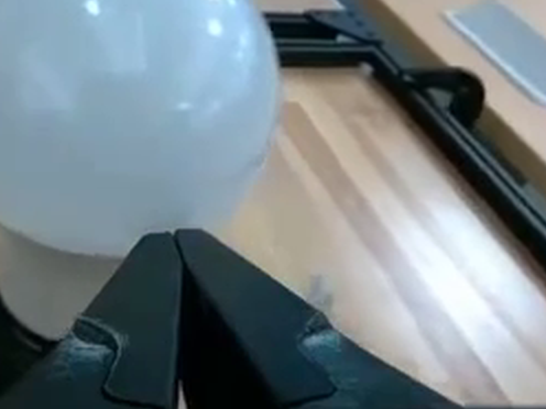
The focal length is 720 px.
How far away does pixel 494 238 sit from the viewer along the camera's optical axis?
23.28 inches

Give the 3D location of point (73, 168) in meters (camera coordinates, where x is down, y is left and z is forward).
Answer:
(-0.006, 0.034, 0.120)

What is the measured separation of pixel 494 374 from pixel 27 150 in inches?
16.65

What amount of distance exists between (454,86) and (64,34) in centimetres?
62.6

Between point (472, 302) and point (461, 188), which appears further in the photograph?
point (461, 188)

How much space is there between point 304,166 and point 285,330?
516mm

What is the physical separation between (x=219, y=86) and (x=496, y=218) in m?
0.519

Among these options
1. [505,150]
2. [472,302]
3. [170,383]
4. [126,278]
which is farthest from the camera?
[505,150]

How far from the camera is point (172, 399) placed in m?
0.064

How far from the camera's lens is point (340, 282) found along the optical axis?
1.664ft

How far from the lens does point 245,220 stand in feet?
1.719

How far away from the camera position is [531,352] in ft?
1.674

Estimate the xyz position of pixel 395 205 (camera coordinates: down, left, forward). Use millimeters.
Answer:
(0, -91, 587)

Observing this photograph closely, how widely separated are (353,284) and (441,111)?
24.2cm

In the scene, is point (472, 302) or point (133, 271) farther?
point (472, 302)

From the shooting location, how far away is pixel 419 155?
65.0 centimetres

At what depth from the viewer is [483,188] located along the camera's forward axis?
62.7 cm

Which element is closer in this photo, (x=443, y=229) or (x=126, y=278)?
(x=126, y=278)

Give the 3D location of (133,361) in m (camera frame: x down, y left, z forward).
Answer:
(0.015, 0.013, 0.067)

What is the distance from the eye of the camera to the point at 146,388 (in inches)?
2.47

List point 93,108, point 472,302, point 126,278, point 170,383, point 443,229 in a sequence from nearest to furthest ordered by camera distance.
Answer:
point 170,383 < point 126,278 < point 93,108 < point 472,302 < point 443,229

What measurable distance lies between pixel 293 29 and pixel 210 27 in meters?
0.624

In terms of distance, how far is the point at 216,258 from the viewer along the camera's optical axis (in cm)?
9.6
